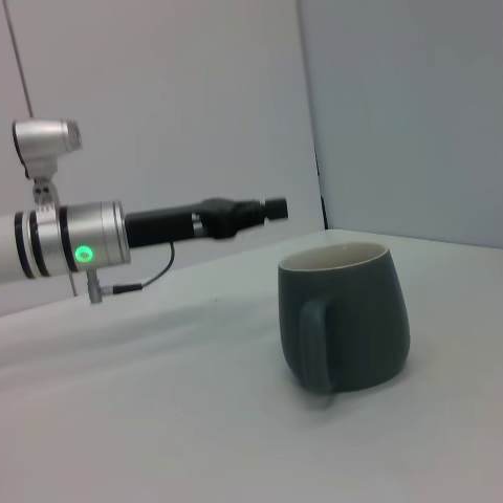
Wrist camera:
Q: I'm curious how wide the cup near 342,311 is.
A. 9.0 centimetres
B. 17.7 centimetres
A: A
